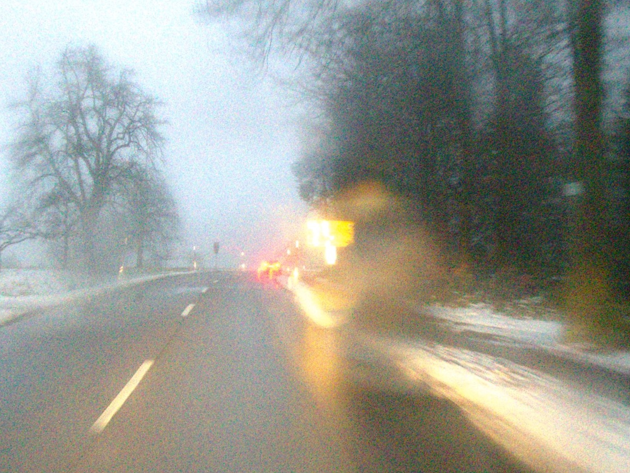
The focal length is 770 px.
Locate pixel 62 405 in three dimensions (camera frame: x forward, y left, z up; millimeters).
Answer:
(7568, 2540, -1617)

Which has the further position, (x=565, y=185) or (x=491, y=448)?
(x=565, y=185)

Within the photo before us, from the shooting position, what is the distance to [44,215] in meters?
46.2

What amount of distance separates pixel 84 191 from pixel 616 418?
42.8 m

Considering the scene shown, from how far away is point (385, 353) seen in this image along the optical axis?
11928 millimetres

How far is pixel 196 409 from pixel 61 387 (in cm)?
208

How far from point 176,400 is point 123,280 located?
3103cm

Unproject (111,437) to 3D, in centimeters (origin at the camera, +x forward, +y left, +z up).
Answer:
(627, 170, -158)

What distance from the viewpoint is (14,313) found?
1771cm

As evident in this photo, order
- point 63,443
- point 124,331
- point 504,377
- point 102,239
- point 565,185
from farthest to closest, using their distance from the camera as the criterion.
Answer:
point 102,239, point 124,331, point 565,185, point 504,377, point 63,443

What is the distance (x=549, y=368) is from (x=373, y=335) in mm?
4429

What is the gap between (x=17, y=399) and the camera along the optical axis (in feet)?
25.6

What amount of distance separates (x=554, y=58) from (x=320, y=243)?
40.4 m

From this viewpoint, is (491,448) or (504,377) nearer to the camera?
(491,448)

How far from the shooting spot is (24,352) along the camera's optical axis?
11.6 m

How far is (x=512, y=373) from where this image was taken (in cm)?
946

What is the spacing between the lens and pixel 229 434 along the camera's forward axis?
6644 millimetres

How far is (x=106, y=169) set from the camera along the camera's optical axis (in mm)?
54923

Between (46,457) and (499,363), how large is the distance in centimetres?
647

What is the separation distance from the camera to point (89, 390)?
27.3ft

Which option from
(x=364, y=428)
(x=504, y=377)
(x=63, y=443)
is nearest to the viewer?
(x=63, y=443)

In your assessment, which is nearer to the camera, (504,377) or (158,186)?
(504,377)

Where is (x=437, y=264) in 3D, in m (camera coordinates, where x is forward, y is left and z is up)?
(28.13, -4.43, -0.96)
